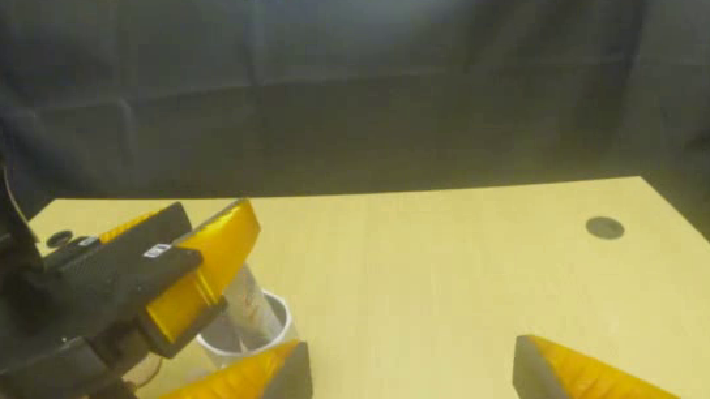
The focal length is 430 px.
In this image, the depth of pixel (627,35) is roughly 50.6 cm.
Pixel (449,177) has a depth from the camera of 68.7 cm.
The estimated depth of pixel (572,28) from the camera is 52.4 cm.
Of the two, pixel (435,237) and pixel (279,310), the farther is pixel (435,237).
